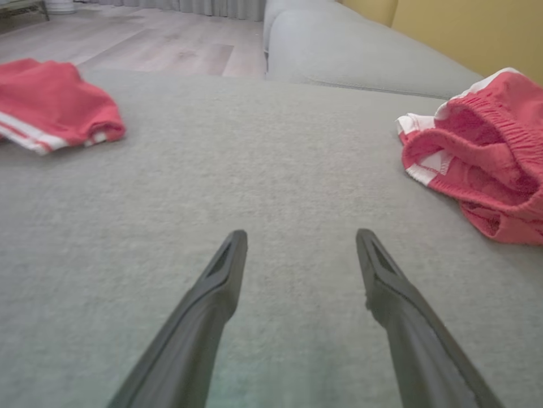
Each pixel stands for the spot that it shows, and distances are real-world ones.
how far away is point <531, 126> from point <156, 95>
32.0 centimetres.
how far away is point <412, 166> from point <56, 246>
23.0 centimetres.
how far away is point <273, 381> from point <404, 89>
61.2 centimetres.
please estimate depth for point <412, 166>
20.4 centimetres.
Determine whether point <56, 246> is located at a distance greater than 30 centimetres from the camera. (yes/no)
No.
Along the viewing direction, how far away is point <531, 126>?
16.4 centimetres.
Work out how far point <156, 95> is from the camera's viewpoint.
29.4 centimetres.
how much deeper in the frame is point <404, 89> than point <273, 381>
45.0 centimetres.
